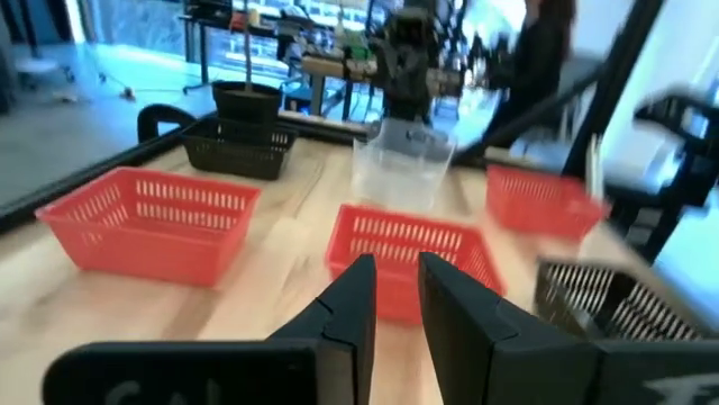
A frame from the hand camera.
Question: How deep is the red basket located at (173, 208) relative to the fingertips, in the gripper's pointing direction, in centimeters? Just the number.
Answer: 27.5

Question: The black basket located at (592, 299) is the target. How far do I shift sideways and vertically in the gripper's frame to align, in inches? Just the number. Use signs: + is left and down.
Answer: -9.0, 6.5

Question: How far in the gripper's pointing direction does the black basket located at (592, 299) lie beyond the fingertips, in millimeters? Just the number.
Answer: 227

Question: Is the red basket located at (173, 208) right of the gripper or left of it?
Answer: left

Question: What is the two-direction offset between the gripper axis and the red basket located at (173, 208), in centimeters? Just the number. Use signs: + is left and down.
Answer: 21.9, 8.2

